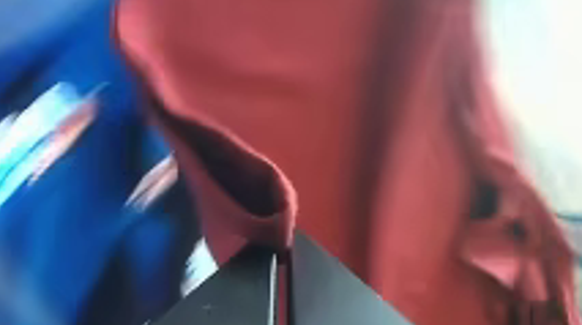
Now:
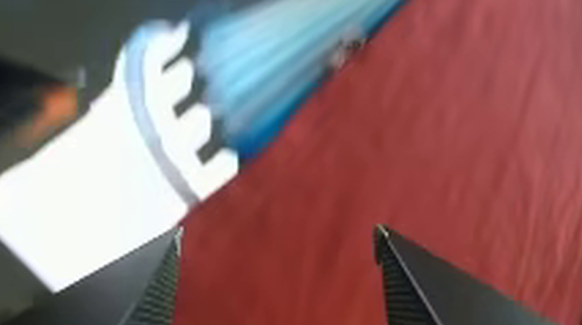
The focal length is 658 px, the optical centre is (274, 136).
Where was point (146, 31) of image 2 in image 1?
out of view
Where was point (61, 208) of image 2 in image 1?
out of view
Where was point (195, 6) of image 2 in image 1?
out of view
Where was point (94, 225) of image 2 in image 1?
out of view
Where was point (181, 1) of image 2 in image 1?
out of view
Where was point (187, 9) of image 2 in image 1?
out of view
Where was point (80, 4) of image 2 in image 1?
out of view
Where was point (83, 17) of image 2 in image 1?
out of view
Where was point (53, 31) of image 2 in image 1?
out of view
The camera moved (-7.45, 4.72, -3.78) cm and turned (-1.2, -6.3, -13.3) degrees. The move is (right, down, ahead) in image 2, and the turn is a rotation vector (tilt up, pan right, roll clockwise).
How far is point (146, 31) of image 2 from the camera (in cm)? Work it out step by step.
Match in image 1: out of view, so can't triangulate
Depth by eye: about 22.7 cm
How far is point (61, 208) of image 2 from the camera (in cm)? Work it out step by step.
Match in image 1: out of view, so can't triangulate
Depth by eye: about 22.4 cm
